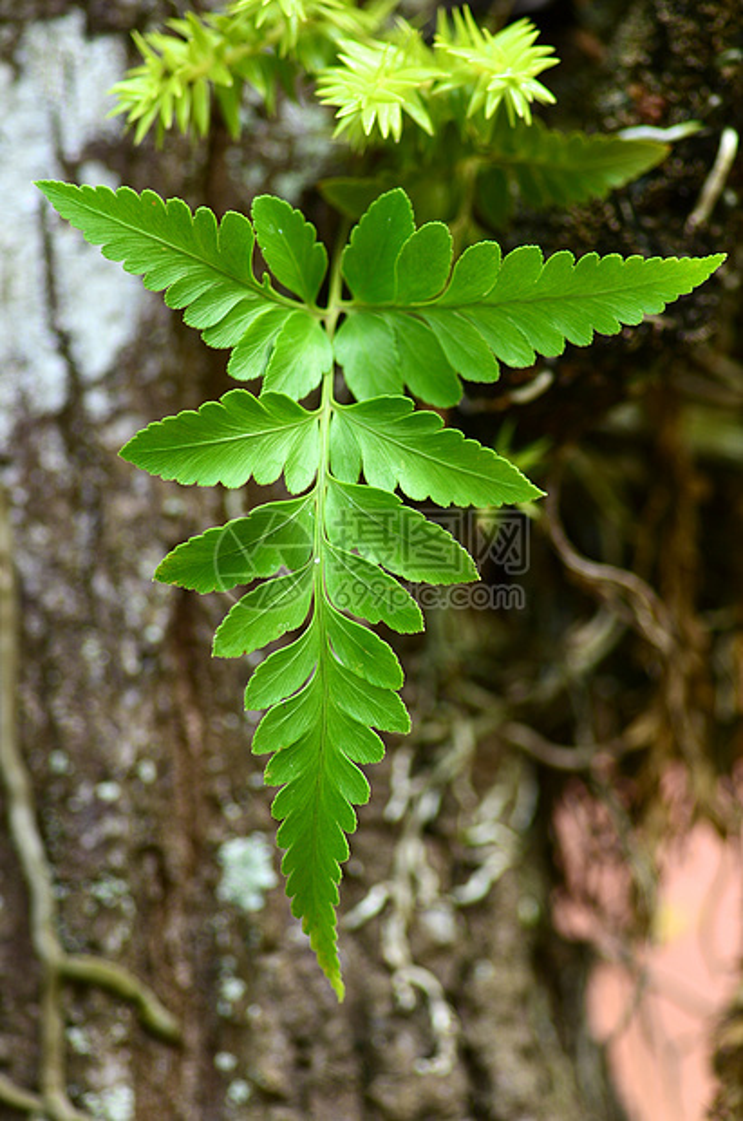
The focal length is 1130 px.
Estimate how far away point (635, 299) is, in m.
0.198
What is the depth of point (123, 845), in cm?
27.7
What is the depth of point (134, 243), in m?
0.199
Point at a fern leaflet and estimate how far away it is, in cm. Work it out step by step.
Location: (344, 458)
Edges: (329, 979), (373, 205)
Span in the image = √((373 − 329)² + (979 − 205)²) = 775 px
Actual span ≈ 14.0 cm
Depth = focal length × actual span ÷ span in the image = 1130 × 14.0 ÷ 775 = 20.4 cm
